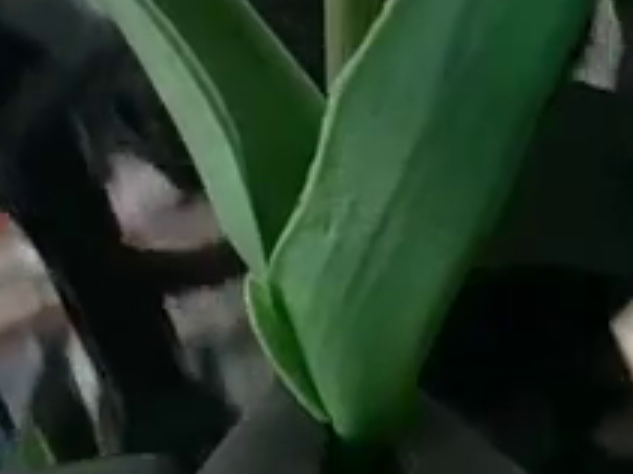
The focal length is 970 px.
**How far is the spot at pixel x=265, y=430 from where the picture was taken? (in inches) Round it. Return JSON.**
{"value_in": 3}

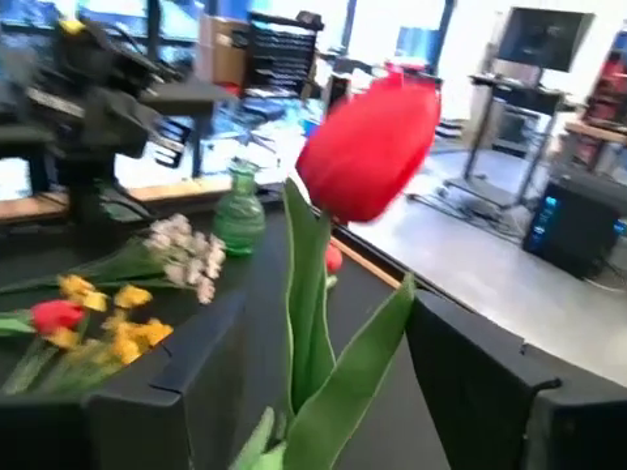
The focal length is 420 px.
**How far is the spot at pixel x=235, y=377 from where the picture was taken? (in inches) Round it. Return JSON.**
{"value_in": 4}

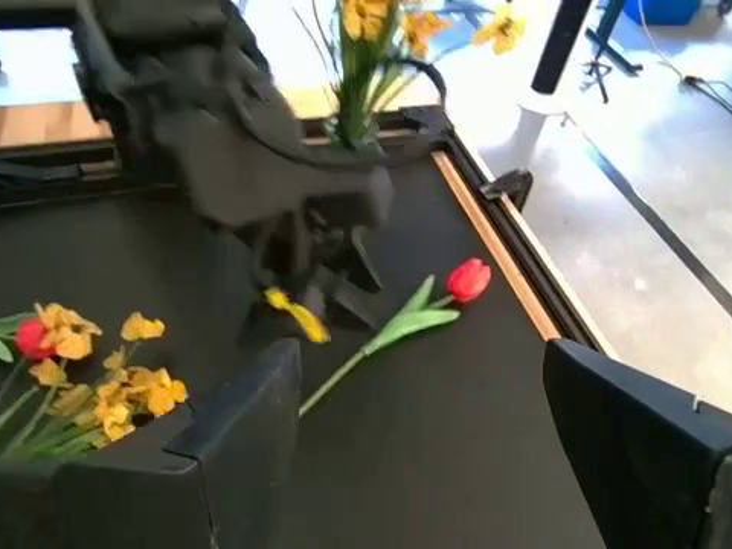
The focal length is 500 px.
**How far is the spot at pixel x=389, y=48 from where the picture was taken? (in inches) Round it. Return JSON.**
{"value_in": 15}

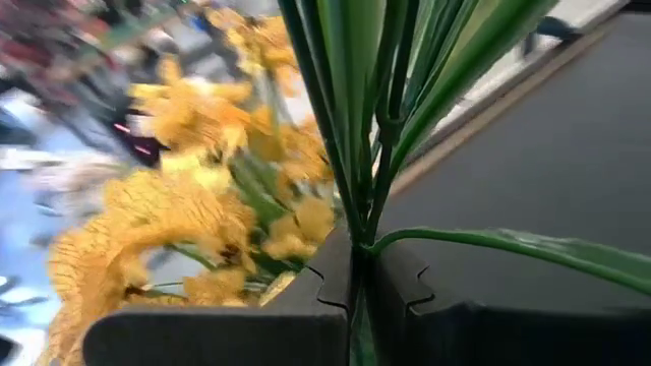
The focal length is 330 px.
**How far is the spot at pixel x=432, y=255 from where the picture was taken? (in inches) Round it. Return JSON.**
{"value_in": 15}

